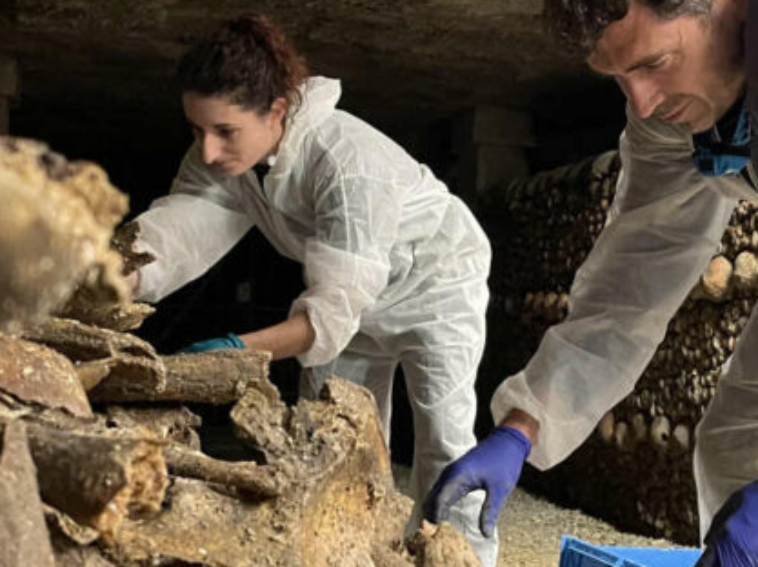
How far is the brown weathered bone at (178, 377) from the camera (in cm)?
123.8
